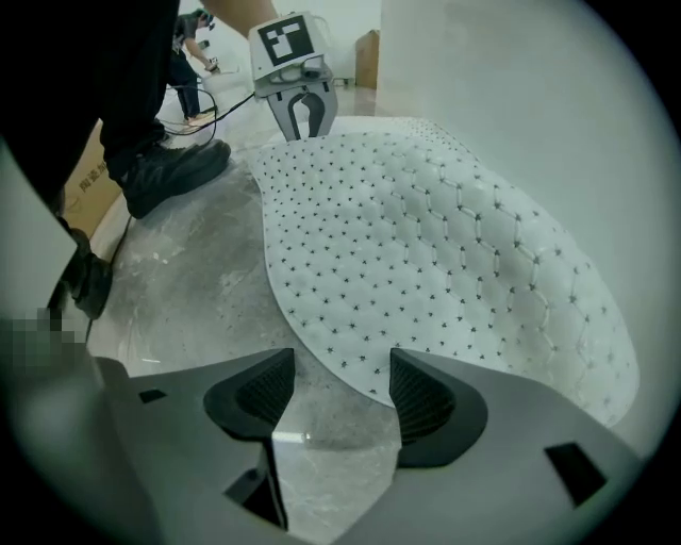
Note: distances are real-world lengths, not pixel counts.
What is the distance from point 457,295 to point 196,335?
227mm

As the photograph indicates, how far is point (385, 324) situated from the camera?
113 mm

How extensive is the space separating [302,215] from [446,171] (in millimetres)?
136

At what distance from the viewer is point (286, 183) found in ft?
0.586

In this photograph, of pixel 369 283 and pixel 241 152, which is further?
pixel 241 152

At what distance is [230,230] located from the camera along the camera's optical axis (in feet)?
0.548

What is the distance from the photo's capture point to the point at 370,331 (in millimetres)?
111

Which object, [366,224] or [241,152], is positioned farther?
[241,152]

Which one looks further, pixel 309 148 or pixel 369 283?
pixel 309 148

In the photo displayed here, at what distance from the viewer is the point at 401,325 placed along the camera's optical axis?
0.112 meters

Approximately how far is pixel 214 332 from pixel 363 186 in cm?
19.7

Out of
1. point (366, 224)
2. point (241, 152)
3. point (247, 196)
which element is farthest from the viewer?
point (241, 152)

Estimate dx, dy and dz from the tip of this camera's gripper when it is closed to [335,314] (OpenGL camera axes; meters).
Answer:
(0.004, 0.020, -0.011)

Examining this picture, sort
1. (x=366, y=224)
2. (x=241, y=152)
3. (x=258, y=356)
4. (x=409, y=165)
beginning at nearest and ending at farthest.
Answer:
1. (x=258, y=356)
2. (x=409, y=165)
3. (x=366, y=224)
4. (x=241, y=152)

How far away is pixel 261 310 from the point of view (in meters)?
0.123

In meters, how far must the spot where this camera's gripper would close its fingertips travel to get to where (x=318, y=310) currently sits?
0.027

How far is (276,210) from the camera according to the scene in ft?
0.565

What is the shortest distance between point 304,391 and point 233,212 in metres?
0.214

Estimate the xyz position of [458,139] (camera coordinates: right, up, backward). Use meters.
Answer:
(0.217, 0.239, -0.206)

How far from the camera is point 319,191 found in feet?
0.554

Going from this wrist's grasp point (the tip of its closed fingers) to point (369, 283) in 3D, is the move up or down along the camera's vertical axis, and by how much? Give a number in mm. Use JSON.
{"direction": "up", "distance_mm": 42}

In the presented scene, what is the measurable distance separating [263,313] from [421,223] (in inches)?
5.79

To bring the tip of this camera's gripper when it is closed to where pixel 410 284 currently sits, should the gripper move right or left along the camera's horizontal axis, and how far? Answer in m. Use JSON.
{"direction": "right", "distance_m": 0.065}

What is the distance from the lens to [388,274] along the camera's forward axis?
0.427 ft

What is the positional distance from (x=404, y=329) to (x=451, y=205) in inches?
3.68

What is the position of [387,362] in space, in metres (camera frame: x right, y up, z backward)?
(0.034, -0.065, -0.101)

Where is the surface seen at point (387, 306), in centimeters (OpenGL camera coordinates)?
(3.7, -2.7, -11.9)
